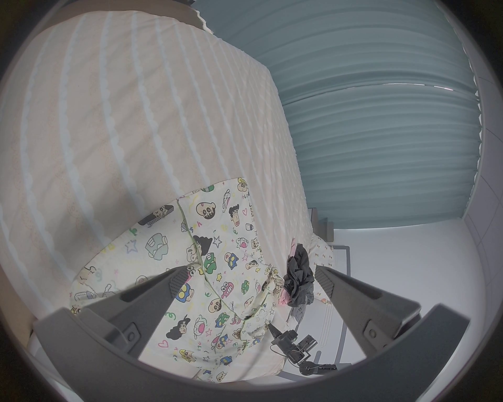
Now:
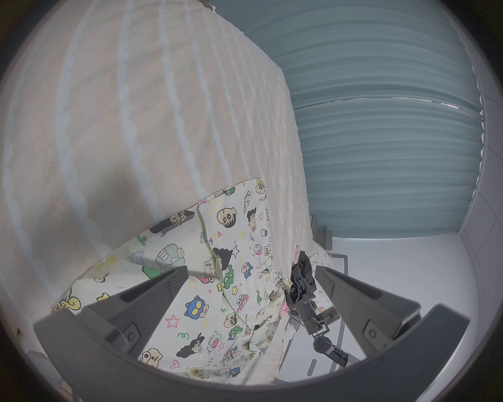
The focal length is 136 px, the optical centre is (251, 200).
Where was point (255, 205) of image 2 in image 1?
[237, 201]
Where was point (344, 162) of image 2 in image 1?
[339, 153]
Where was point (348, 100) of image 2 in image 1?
[337, 91]
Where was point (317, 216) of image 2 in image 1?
[317, 209]
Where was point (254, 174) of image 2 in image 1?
[234, 174]
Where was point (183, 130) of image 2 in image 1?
[161, 147]
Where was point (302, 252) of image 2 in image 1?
[299, 245]
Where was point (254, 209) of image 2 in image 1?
[236, 205]
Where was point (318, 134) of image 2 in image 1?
[310, 127]
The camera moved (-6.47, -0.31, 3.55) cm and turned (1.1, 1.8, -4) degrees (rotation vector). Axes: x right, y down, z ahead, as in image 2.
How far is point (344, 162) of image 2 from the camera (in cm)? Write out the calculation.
In image 1: (339, 153)
Lens distortion: too large to triangulate
Depth ≈ 113.9 cm
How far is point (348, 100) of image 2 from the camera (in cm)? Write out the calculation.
In image 1: (337, 91)
Lens distortion: too large to triangulate
Depth ≈ 81.3 cm
